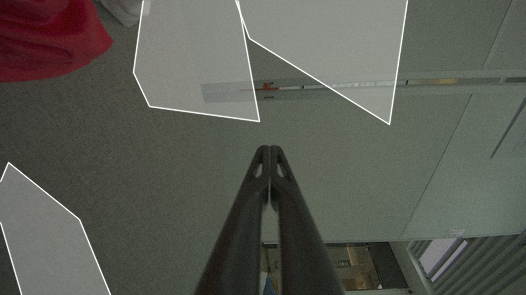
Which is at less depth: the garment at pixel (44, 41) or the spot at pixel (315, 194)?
the garment at pixel (44, 41)
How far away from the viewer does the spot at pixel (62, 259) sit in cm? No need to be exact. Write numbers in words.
thirteen centimetres
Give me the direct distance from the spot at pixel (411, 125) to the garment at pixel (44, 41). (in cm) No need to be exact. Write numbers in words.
ninety-eight centimetres
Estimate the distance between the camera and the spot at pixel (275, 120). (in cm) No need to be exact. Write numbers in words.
seventy-nine centimetres
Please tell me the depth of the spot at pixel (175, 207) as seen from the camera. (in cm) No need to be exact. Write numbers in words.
twenty-seven centimetres
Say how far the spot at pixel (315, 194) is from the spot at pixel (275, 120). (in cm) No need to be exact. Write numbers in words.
forty-six centimetres
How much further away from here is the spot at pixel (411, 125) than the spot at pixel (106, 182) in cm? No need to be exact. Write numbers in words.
sixty-one centimetres
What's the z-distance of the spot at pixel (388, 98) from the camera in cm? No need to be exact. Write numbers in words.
seventy-three centimetres
